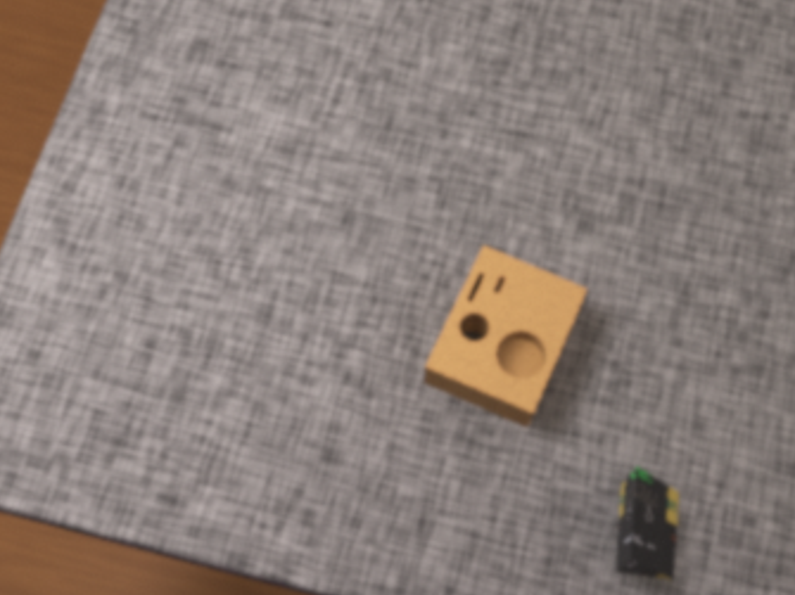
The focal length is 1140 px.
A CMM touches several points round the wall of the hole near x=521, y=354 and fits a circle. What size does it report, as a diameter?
3.5 cm

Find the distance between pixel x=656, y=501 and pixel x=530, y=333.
14.5 cm

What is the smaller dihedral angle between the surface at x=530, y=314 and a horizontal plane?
0 degrees

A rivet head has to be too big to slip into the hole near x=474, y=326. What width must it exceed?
2.1 cm

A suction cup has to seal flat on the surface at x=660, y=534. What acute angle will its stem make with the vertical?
54 degrees

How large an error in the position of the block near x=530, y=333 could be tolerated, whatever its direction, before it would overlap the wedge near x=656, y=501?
7.8 cm

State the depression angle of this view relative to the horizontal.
68 degrees

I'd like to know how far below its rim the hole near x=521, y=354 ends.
1.6 cm

